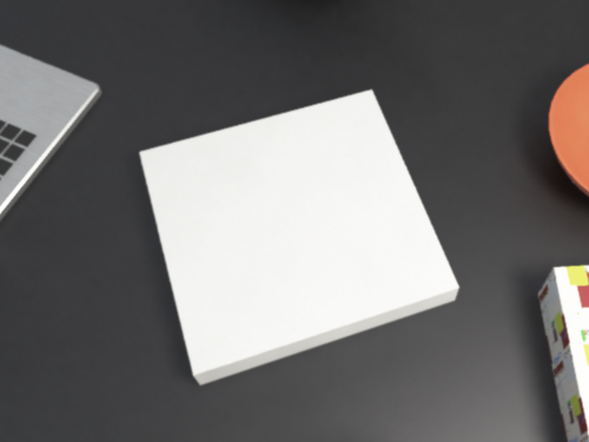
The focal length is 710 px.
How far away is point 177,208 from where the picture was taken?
0.69m

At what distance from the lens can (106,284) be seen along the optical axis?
69.9 centimetres

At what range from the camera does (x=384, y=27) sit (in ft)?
2.71

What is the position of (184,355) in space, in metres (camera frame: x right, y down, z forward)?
(-0.098, 0.121, 0.660)

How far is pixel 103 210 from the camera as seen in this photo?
2.420 feet

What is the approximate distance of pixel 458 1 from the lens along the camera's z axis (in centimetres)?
83.8

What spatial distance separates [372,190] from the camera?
687mm

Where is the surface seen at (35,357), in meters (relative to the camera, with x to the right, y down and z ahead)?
(-0.229, 0.122, 0.671)

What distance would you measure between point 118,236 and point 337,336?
0.24 m

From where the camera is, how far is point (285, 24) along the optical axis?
2.750 feet

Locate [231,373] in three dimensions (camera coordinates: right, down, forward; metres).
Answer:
(-0.055, 0.135, 0.643)

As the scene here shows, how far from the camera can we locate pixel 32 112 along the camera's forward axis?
0.79m

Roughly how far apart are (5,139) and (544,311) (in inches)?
22.35

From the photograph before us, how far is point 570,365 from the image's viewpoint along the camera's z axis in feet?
1.88
